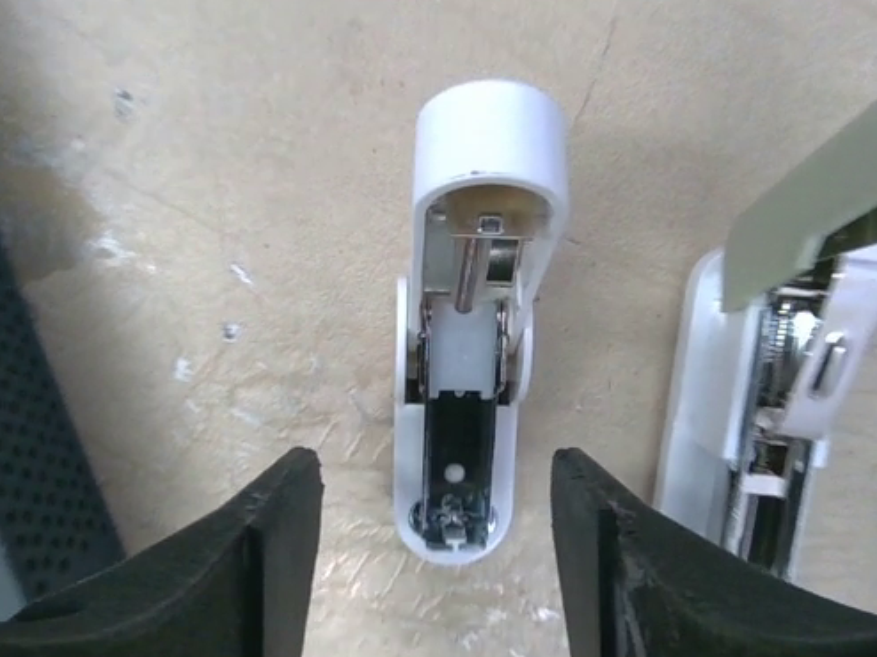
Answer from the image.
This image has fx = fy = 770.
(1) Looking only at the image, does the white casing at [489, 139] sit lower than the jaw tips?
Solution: no
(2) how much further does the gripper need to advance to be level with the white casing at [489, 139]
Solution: 0.8 centimetres
